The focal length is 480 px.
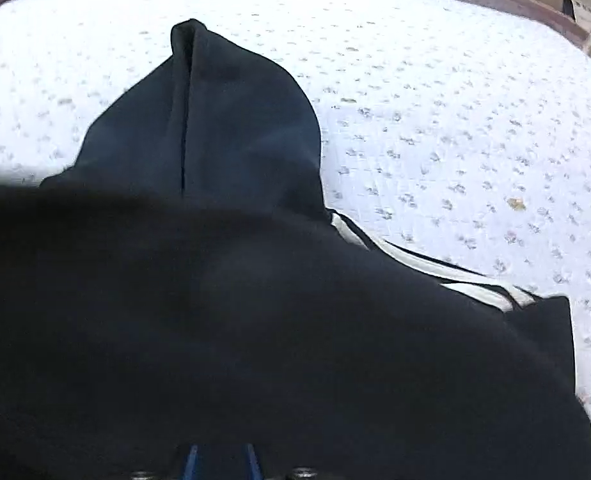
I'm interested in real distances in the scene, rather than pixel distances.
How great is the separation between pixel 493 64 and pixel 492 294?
25.24 inches

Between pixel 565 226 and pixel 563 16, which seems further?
pixel 563 16

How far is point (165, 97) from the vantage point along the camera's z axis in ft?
1.434

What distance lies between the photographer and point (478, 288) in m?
0.302

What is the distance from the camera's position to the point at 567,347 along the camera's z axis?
0.265 m

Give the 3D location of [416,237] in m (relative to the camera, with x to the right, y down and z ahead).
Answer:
(0.094, -0.004, 0.362)

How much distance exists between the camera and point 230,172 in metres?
0.362

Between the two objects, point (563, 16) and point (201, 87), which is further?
point (563, 16)

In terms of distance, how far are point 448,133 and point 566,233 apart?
0.570 ft

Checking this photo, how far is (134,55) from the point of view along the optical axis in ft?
2.111

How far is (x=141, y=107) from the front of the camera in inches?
16.92

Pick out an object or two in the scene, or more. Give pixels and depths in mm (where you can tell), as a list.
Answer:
- white dotted cover (476, 116): 568 mm
- dark navy hoodie (220, 301)

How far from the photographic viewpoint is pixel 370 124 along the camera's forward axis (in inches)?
19.62

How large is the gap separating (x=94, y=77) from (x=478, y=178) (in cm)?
49.2

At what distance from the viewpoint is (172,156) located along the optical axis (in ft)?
1.237

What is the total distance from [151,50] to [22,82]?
7.77 inches

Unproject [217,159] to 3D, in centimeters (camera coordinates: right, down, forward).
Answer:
(-6.1, -6.6, 37.4)

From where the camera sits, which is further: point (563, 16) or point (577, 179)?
point (563, 16)
